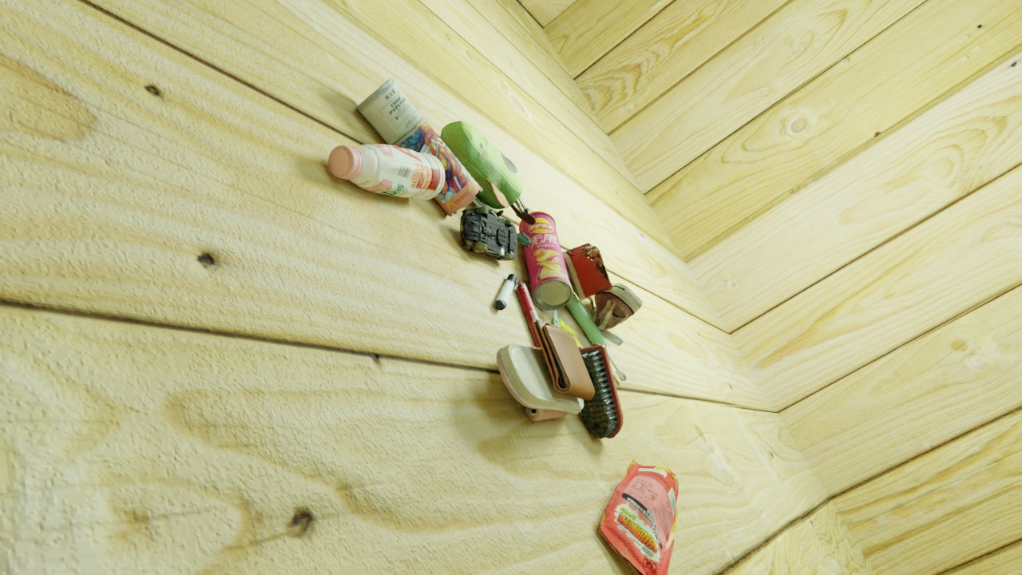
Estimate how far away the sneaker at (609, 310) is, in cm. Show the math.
Opposite edges: (584, 304), (622, 342)
Actual span across the view ≈ 10.5 cm
Span in pixels = √((622 - 584)² + (342 - 304)²) = 54 px
Focal length ≈ 730 px
Depth = focal length × actual span / span in pixels = 730 × 10.5 / 54 = 141.9 cm
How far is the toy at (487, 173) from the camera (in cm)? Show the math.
Opposite edges: (464, 122), (525, 221)
Actual span across the view ≈ 20.4 cm
Span in pixels = √((525 - 464)² + (221 - 122)²) = 116 px
Depth = focal length × actual span / span in pixels = 730 × 20.4 / 116 = 128.4 cm
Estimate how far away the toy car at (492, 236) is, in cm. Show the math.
Opposite edges: (459, 233), (517, 233)
Actual span across the view ≈ 9.3 cm
Span in pixels = 517 - 459 = 58 px
Depth = focal length × actual span / span in pixels = 730 × 9.3 / 58 = 117.1 cm
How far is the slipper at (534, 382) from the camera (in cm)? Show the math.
Opposite edges: (504, 346), (562, 416)
Actual span across the view ≈ 12.3 cm
Span in pixels = √((562 - 504)² + (416 - 346)²) = 91 px
Depth = focal length × actual span / span in pixels = 730 × 12.3 / 91 = 98.7 cm
